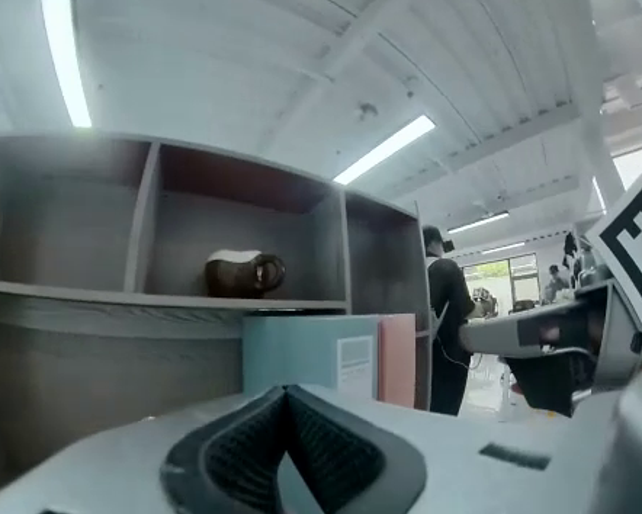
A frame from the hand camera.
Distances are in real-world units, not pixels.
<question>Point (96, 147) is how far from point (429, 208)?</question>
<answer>469 cm.</answer>
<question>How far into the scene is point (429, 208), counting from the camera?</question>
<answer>415 cm.</answer>
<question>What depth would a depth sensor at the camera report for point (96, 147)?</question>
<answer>21 cm.</answer>
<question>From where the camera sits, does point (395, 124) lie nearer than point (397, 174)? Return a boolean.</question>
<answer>True</answer>
